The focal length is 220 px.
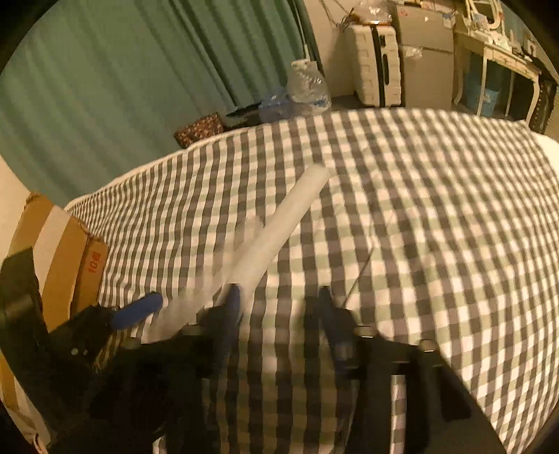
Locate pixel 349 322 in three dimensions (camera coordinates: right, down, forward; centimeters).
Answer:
(3.0, 3.6, 8.2)

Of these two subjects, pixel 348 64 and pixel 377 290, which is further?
pixel 348 64

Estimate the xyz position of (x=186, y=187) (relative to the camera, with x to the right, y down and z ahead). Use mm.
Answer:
(-110, -57, 234)

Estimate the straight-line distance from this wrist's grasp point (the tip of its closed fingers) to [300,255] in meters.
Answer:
0.033

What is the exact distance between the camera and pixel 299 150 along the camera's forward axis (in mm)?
205

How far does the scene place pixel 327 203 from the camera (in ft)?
0.538

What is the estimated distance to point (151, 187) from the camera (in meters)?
0.262

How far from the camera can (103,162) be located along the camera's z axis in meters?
0.678

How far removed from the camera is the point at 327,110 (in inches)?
45.28

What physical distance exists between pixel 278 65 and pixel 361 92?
2.380 feet

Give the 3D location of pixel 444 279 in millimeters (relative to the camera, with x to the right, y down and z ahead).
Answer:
(108, 29, 108)

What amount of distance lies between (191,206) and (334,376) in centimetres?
20.4

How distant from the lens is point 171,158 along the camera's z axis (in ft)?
0.870

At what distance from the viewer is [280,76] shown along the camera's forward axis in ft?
4.652

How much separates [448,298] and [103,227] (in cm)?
44.4

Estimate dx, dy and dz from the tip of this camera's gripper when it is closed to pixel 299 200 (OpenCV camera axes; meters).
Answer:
(0.015, -0.064, 0.039)

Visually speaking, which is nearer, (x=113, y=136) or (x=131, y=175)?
(x=131, y=175)

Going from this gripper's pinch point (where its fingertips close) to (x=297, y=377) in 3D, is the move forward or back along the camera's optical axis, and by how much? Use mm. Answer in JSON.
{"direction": "back", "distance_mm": 21}

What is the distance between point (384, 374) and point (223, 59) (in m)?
1.972

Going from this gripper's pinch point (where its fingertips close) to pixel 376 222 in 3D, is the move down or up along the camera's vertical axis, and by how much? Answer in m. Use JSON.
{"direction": "up", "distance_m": 0.046}

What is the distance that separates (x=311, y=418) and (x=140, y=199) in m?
0.321

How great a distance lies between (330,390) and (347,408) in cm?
1.6

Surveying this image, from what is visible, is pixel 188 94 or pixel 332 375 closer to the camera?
pixel 332 375

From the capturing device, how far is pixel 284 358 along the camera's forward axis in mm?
117

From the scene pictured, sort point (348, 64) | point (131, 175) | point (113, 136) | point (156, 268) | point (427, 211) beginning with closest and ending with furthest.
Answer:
1. point (427, 211)
2. point (156, 268)
3. point (131, 175)
4. point (113, 136)
5. point (348, 64)

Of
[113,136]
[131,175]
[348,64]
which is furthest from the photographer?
[348,64]

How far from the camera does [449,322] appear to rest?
0.305 ft
